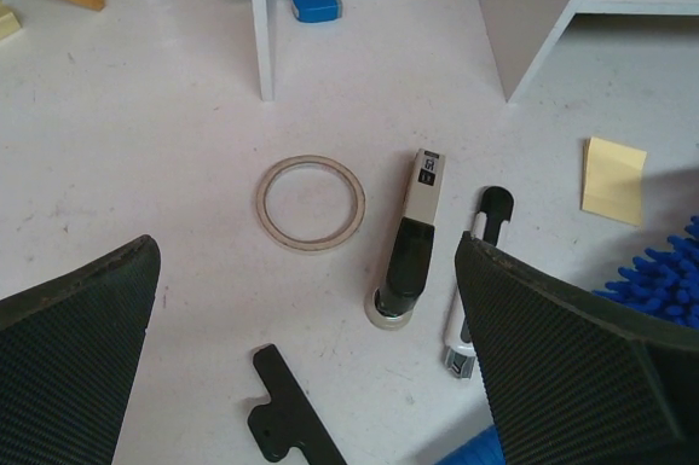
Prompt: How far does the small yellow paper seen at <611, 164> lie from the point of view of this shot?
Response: 0.435 meters

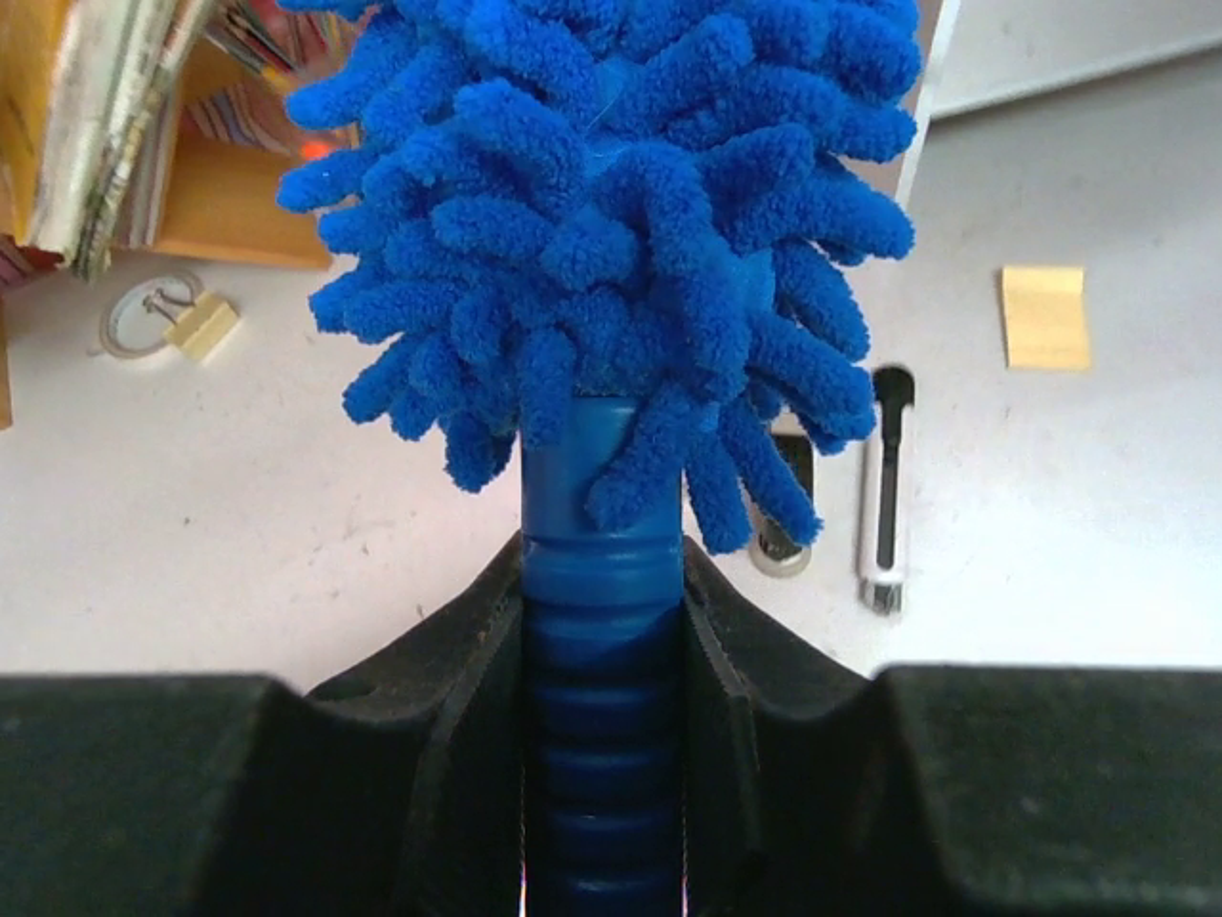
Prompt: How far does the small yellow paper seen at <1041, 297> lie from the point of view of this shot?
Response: 0.506 meters

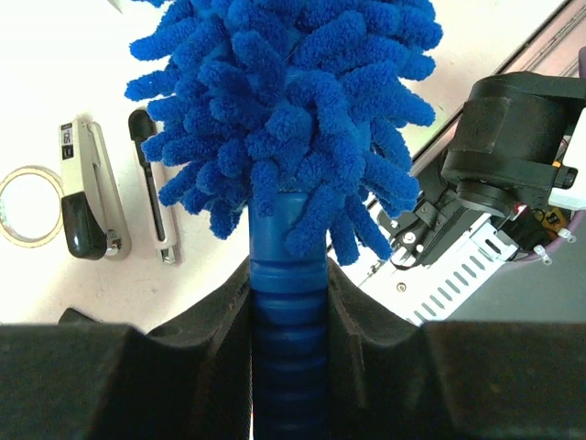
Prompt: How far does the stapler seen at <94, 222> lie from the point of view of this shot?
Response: 0.354 meters

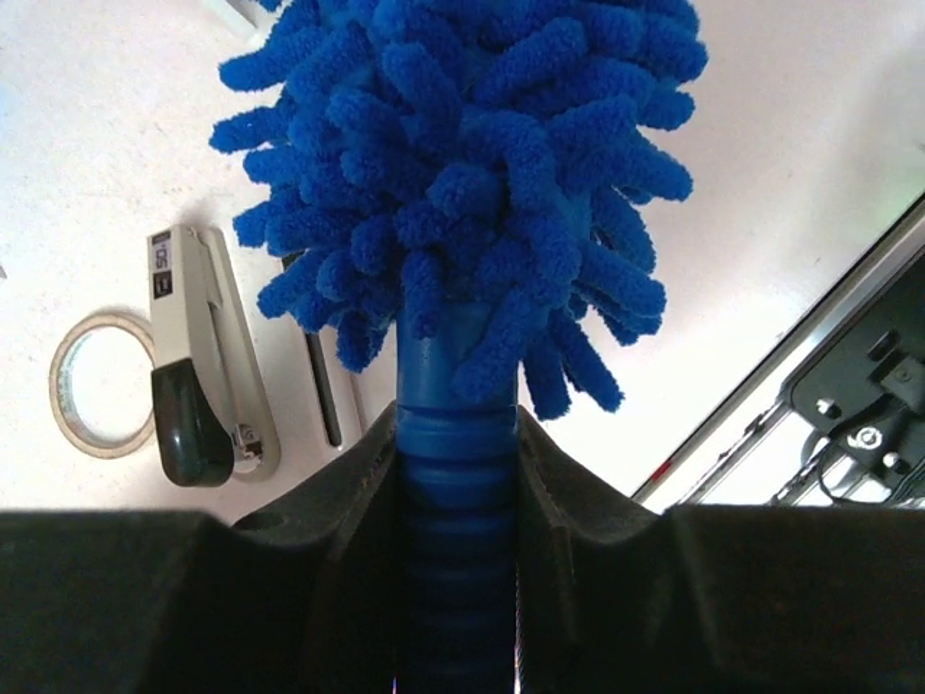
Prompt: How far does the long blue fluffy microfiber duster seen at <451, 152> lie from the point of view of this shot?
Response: 0.098 meters

